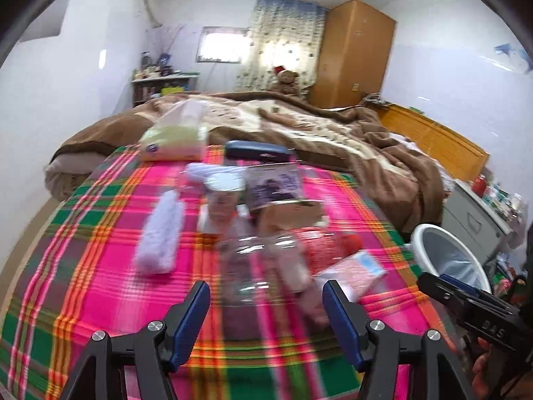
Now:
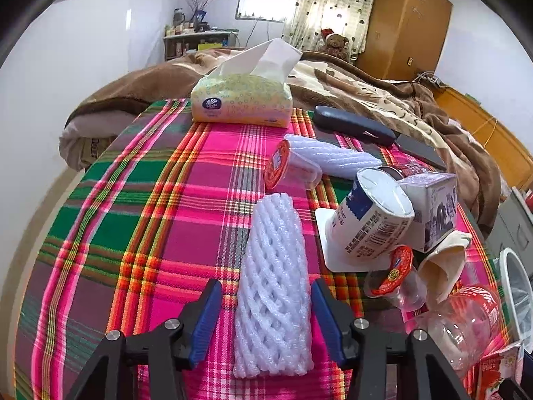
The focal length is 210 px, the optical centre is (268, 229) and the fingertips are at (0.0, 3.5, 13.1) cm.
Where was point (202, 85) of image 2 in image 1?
[146, 136]
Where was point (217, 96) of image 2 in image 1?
[155, 143]
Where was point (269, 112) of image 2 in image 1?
[189, 150]
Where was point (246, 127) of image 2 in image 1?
[176, 162]
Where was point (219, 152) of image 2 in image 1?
[154, 178]
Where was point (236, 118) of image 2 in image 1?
[168, 156]
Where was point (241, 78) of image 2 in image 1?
[170, 130]
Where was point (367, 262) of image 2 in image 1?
[226, 224]
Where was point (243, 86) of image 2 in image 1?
[171, 135]
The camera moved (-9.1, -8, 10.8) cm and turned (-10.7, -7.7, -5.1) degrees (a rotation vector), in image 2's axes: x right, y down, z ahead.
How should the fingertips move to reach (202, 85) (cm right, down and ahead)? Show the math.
Same point in image 1: (146, 136)
Lens distortion: too large to triangulate
Depth by eye ≈ 21.7 cm
Right of the camera ≈ -8.6 cm
Down from the camera ≈ -18.7 cm
From the fingertips = (right, down, depth) - fingertips = (-8.6, -18.7, 21.7) - (0.0, 3.5, 13.1) = (-8.6, -22.2, 8.6) cm
Would the fingertips close on that exact spot? no
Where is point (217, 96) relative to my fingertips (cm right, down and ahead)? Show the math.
Same point in image 1: (155, 143)
Lens distortion: too large to triangulate
Depth by eye ≈ 22.0 cm
Right of the camera ≈ -6.3 cm
Down from the camera ≈ -16.7 cm
From the fingertips = (right, down, depth) - fingertips = (-6.3, -16.7, 22.0) - (0.0, 3.5, 13.1) = (-6.3, -20.2, 8.9) cm
Would the fingertips close on that exact spot? no
